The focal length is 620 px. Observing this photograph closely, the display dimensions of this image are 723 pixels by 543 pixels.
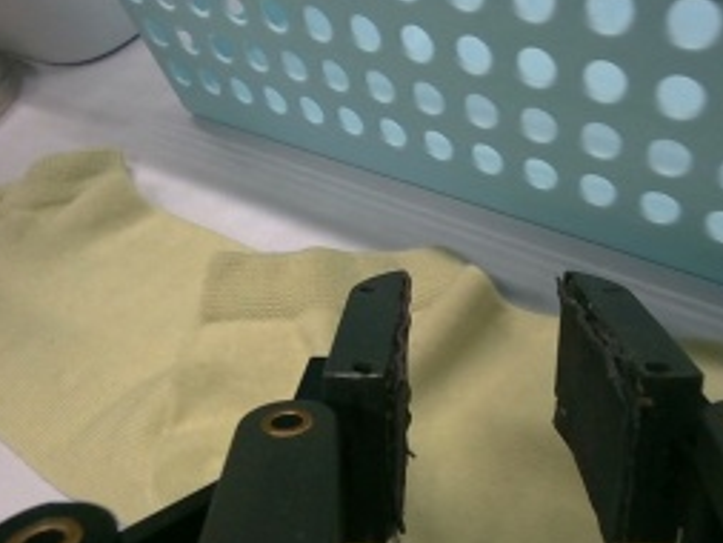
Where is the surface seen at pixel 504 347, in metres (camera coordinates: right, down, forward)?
(0.035, 0.018, 0.147)

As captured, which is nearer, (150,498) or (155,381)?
(150,498)

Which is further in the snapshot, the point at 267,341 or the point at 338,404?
the point at 267,341

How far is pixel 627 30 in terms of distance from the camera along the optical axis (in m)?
0.109

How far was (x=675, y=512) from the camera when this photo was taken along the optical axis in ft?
0.232

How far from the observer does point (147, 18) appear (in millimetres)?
206

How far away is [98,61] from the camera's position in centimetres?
28.9

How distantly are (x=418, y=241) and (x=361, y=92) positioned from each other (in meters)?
0.043

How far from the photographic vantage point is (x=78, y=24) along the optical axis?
0.899 feet

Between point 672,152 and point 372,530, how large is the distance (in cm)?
9.7

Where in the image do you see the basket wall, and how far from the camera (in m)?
(687, 124), 0.115 m

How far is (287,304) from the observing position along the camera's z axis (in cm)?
16.8

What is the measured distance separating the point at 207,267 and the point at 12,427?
0.063 metres

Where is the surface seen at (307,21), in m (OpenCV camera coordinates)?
(-0.013, -0.063, 0.160)

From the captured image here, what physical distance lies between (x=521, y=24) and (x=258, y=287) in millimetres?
95

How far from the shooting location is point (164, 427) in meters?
0.150

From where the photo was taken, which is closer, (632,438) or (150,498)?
(632,438)

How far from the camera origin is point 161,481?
133 mm

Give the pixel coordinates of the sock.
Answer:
[115, 355]
